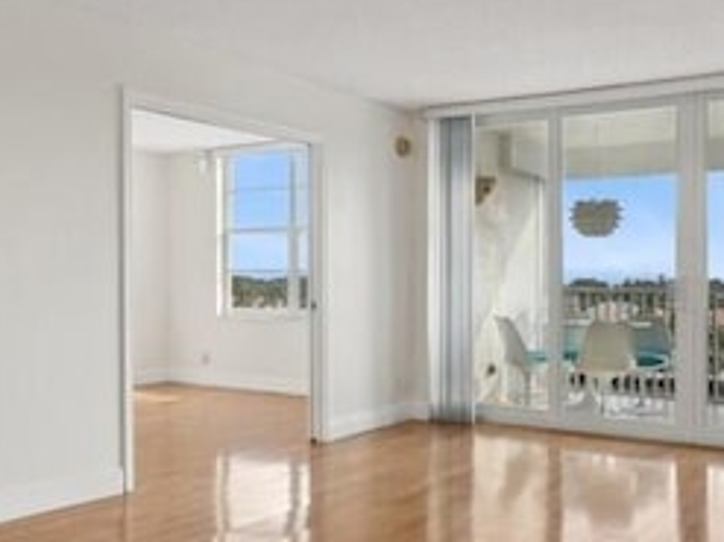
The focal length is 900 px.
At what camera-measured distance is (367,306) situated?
21.0ft

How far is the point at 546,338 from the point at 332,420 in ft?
5.30

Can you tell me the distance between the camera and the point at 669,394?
5.77 m

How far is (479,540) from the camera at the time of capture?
12.0 feet

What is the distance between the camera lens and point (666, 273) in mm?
5778

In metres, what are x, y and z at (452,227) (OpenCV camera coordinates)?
(0.69, -0.32, 6.66)

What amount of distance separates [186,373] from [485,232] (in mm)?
3892

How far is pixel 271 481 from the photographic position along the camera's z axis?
478cm

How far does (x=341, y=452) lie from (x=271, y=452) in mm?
434

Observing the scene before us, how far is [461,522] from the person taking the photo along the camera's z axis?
392 centimetres

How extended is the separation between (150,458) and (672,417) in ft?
10.8

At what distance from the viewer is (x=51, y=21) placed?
166 inches

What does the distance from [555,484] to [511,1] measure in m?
2.41

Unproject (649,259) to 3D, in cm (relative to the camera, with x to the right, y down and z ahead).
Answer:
(190, -7, 585)

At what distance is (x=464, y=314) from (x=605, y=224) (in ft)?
4.02

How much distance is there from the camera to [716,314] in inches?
220

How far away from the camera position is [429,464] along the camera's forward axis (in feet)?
16.9

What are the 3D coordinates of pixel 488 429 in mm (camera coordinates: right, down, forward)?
(902, 1125, 6293)
